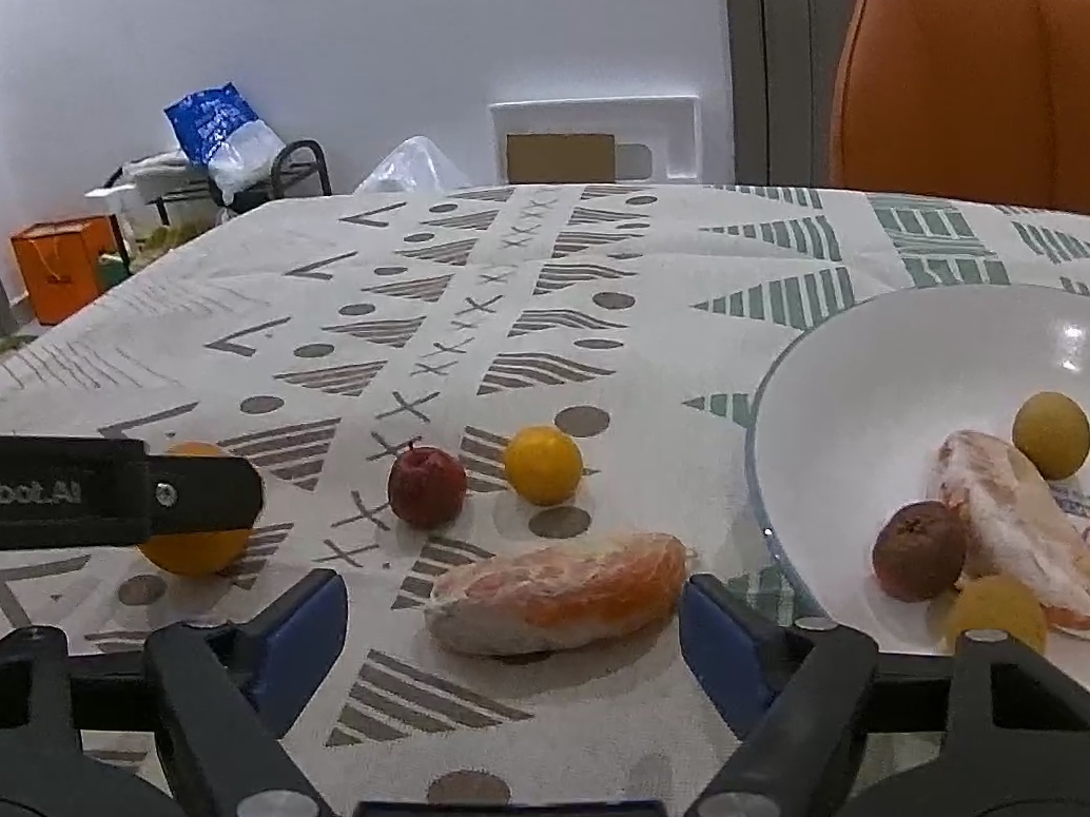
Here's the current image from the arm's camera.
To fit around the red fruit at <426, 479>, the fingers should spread 24 mm.
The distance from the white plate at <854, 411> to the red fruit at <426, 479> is 132 mm.
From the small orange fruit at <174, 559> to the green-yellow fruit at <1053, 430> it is 273 mm.
